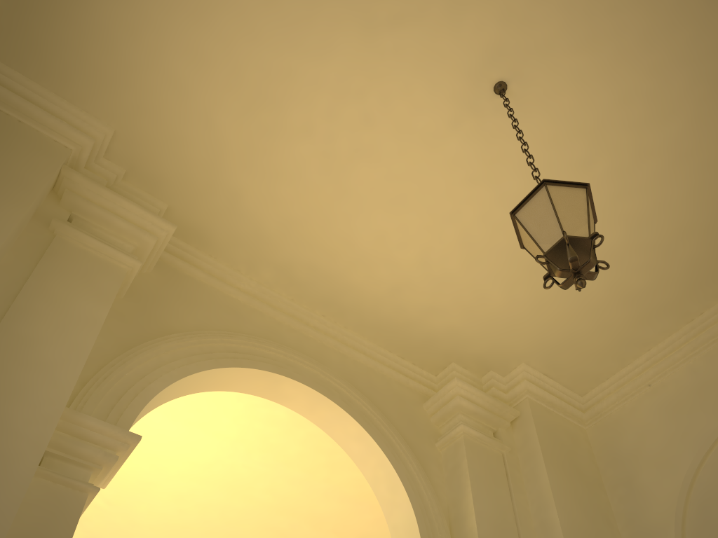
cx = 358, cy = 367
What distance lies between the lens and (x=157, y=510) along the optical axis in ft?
30.6

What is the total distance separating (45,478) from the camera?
376 cm

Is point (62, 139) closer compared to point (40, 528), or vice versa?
point (40, 528)

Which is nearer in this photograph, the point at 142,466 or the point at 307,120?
the point at 307,120

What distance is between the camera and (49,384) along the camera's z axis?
3878 millimetres

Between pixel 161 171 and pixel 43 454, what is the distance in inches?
106

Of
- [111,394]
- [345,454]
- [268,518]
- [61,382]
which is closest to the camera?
[61,382]

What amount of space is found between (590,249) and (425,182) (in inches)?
99.5

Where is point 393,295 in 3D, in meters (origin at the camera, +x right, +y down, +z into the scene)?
(0.35, -0.73, 6.26)

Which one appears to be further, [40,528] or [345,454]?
[345,454]

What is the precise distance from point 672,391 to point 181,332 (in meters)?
5.08

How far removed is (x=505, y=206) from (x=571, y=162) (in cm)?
64

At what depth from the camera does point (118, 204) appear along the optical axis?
16.5 ft

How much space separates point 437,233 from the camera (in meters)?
5.75

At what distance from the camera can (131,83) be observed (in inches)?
189

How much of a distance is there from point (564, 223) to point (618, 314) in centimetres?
367

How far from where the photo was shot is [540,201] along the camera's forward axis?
330 cm

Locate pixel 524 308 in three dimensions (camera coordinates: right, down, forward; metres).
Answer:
(1.72, -0.61, 6.38)

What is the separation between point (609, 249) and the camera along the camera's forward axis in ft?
19.2

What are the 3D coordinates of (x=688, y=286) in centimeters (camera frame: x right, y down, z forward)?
(331, -81, 617)

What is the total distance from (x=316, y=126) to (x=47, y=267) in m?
2.36

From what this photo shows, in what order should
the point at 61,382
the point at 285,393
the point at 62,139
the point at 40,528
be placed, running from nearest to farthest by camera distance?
the point at 40,528, the point at 61,382, the point at 62,139, the point at 285,393

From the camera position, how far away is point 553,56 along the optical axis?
4.64m
